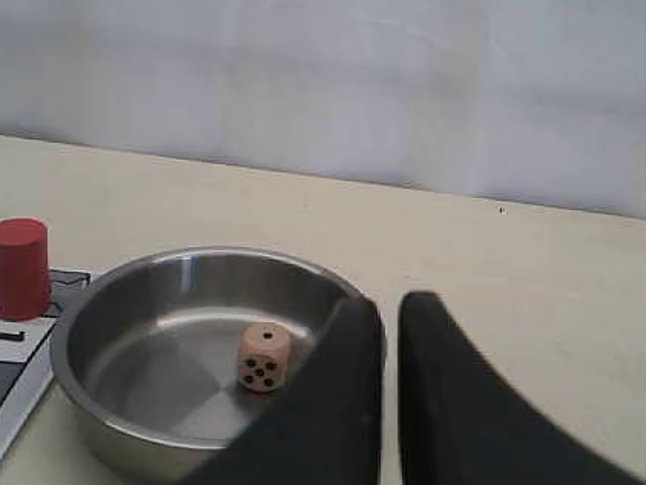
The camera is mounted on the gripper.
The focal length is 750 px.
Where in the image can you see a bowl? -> (129,442)
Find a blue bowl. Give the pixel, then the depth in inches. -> There isn't a blue bowl in this view.
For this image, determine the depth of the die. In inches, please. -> I'd estimate 17.1 inches.
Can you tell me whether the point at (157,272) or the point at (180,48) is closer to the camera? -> The point at (157,272) is nearer.
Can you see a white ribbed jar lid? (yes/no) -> No.
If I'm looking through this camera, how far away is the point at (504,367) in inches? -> That's 19.5 inches.
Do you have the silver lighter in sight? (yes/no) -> No.
